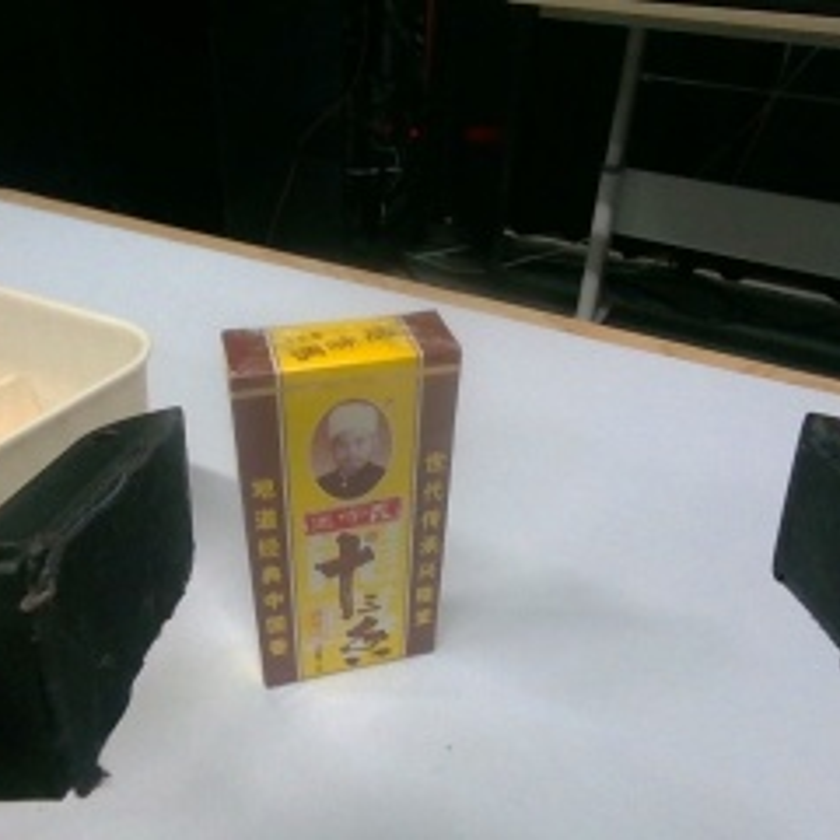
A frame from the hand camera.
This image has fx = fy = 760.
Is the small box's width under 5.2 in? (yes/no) yes
